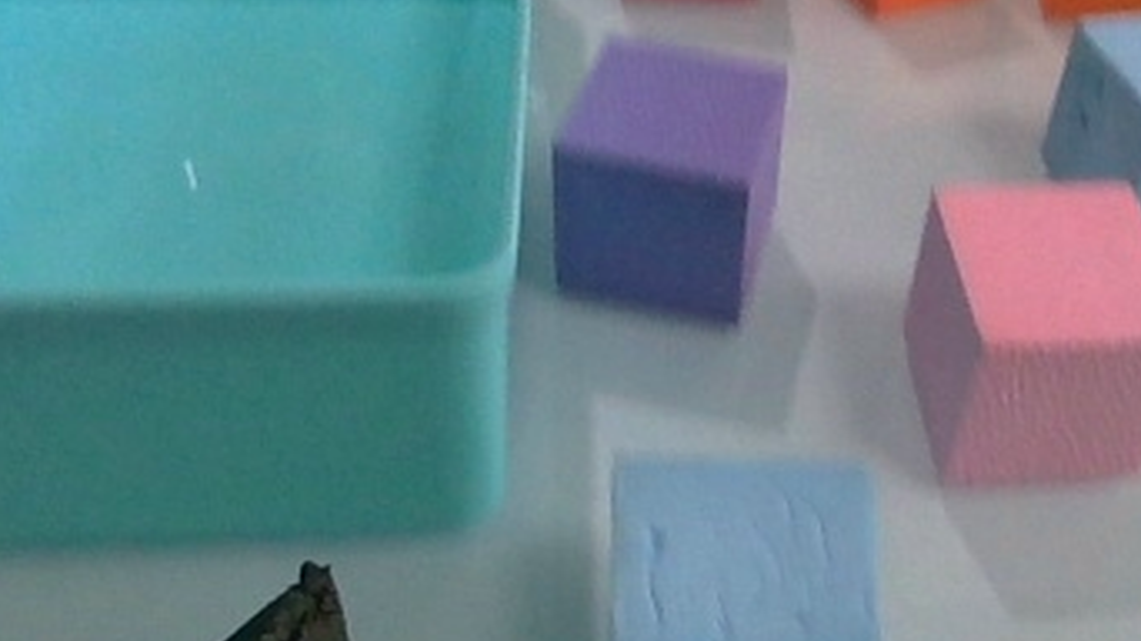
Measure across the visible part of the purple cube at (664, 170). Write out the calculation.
Actual size ~ 7.8 cm
Endpoints: (641, 302), (686, 53)
Size in the image = sqrt((686 - 641)**2 + (302 - 53)**2) = 253 px
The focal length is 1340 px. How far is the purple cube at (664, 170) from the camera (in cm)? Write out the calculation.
Depth = focal length * actual size / size in the image = 1340 * 7.8 / 253 = 41.3 cm
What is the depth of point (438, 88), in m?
0.494
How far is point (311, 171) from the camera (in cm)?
45.6
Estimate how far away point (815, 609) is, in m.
0.274
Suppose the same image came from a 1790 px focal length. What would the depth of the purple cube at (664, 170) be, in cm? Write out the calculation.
Depth = focal length * actual size / size in the image = 1790 * 7.8 / 253 = 55.2 cm
